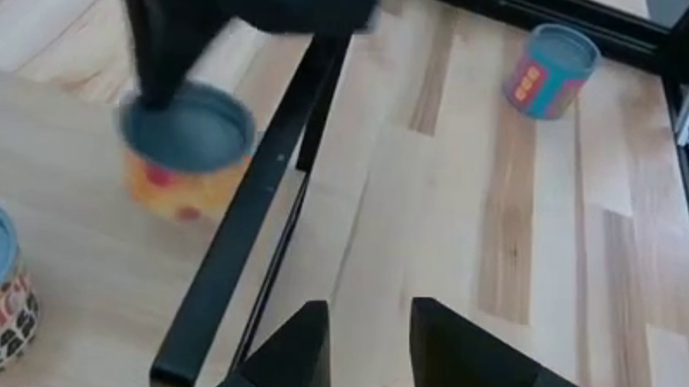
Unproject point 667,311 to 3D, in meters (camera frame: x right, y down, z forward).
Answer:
(0.237, 0.088, 0.416)

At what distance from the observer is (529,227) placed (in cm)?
43.7

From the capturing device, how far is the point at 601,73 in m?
0.607

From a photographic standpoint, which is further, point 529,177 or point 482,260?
point 529,177

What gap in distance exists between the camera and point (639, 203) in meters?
0.488

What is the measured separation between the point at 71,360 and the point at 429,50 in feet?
1.409

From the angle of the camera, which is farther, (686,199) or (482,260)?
(686,199)

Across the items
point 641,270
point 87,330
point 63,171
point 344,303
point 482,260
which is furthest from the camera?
point 641,270

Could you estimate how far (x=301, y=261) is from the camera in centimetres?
36.7

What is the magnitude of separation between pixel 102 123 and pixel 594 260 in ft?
1.197

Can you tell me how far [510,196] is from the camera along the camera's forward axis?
45.5cm

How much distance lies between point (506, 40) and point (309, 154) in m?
0.348

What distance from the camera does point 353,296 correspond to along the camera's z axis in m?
0.360

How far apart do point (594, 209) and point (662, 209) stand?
0.069m

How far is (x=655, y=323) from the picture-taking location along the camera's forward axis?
0.406 m

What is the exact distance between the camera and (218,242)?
150mm

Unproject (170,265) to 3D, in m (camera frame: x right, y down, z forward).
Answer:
(-0.094, 0.039, 0.294)

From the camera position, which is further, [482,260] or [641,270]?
[641,270]

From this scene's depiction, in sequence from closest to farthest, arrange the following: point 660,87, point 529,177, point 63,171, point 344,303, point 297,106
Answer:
point 297,106, point 63,171, point 344,303, point 529,177, point 660,87

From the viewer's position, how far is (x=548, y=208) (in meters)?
0.457

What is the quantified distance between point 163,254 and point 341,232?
0.441 feet

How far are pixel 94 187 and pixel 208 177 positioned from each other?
0.094m

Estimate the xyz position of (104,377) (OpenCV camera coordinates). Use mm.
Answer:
(-111, 85, 248)
